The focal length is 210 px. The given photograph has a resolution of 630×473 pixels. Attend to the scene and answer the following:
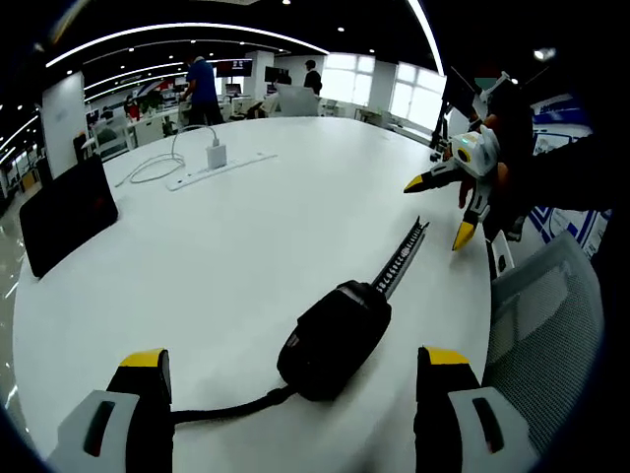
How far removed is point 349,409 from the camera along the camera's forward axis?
0.431ft

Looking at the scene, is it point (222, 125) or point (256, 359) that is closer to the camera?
point (256, 359)

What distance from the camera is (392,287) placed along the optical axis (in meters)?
0.225

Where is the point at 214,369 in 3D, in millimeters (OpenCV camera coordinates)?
(-75, 100, 144)

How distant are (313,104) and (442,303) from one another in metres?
1.885

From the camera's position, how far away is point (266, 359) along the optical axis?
15.9 cm

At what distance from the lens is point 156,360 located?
0.070 m

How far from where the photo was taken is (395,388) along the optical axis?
14.5 centimetres

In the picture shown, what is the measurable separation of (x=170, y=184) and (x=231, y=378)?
1.277 ft

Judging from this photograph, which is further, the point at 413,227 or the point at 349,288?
the point at 413,227

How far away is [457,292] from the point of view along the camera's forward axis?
0.773 feet

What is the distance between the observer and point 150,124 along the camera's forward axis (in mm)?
2044

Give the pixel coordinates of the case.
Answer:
(334, 334)

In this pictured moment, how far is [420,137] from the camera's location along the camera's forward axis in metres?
2.607

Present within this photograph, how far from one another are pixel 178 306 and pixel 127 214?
24.7 centimetres

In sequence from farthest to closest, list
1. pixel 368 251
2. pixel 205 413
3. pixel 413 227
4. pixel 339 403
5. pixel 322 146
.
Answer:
pixel 322 146 → pixel 413 227 → pixel 368 251 → pixel 339 403 → pixel 205 413

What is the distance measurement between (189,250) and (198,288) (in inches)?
2.46

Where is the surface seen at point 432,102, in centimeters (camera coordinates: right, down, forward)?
(303.5, -346.6, 328.4)

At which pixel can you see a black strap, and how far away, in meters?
(231, 412), 0.117 meters
